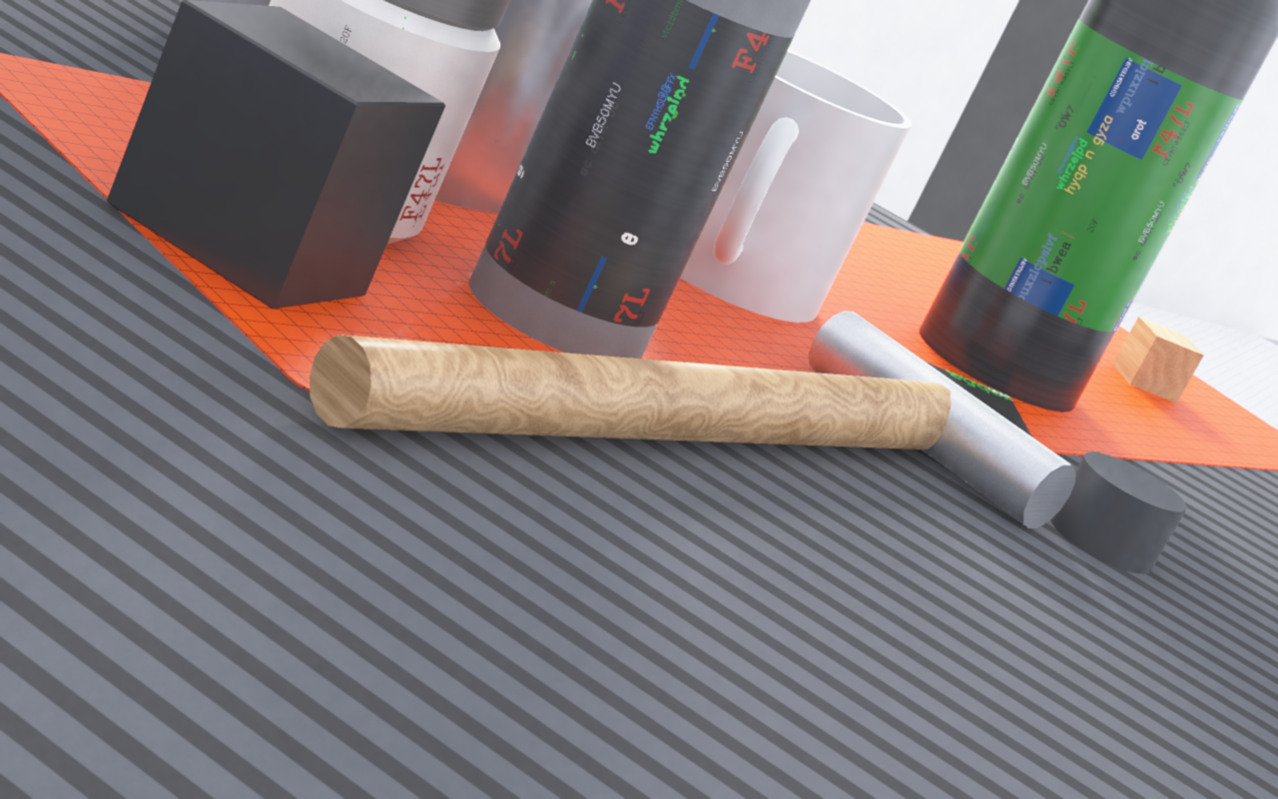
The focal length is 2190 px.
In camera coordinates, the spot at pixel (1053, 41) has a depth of 302 cm.
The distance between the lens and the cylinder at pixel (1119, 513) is 77 cm.
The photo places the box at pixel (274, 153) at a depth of 64 cm.
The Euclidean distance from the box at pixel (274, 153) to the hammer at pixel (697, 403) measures 15 cm.
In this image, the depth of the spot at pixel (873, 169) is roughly 87 cm.
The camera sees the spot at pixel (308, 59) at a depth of 65 cm.
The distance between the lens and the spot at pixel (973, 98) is 307 cm.
